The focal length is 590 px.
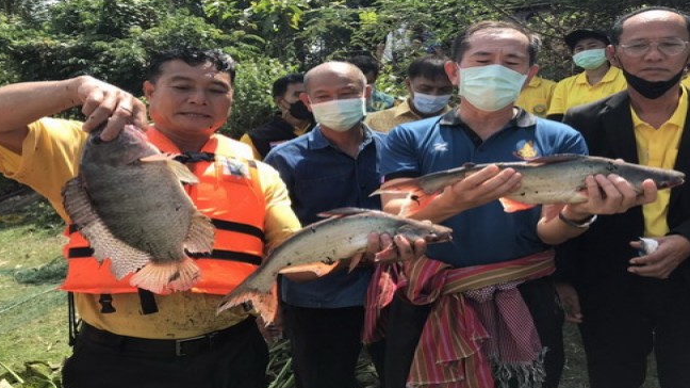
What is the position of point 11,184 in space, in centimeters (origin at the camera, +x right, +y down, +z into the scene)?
(-893, -24, 1591)

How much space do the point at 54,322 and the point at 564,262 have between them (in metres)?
6.05

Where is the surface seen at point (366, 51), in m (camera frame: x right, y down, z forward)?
(0.36, -2.31, 9.57)

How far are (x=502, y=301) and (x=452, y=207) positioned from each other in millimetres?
519

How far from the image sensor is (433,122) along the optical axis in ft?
9.45

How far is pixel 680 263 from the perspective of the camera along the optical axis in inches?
116

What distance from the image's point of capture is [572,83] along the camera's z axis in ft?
19.9

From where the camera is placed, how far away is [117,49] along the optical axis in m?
14.0

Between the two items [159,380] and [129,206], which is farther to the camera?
[159,380]

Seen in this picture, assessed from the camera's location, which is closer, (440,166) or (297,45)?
(440,166)

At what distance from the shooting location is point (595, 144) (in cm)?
313

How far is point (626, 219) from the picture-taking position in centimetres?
306

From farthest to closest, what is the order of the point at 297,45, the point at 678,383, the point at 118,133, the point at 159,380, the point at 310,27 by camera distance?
the point at 297,45 > the point at 310,27 > the point at 678,383 > the point at 159,380 > the point at 118,133

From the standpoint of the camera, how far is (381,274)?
10.2ft

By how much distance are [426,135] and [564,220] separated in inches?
29.0

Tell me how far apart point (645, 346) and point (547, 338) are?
811 mm

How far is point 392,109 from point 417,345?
9.37 feet

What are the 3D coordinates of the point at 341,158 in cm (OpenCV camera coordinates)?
(-2, -21, 355)

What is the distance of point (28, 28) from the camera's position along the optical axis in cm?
1691

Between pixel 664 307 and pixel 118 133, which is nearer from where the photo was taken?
pixel 118 133

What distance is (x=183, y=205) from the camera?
6.84 ft

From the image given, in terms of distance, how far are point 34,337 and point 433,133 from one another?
5.64 meters

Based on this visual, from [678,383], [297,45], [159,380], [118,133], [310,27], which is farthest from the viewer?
[297,45]
